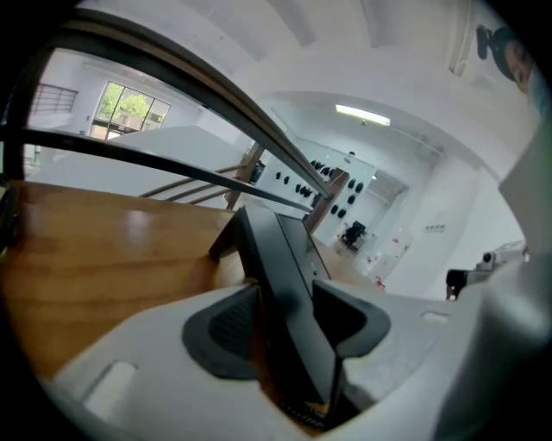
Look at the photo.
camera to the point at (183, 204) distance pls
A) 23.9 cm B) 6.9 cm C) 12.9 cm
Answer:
A
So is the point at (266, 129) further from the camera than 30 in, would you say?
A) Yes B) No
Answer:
B
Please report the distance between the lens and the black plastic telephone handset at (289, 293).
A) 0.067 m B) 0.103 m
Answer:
B
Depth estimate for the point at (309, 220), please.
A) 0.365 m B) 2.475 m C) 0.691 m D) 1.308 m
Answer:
D
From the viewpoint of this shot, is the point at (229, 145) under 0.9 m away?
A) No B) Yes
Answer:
A
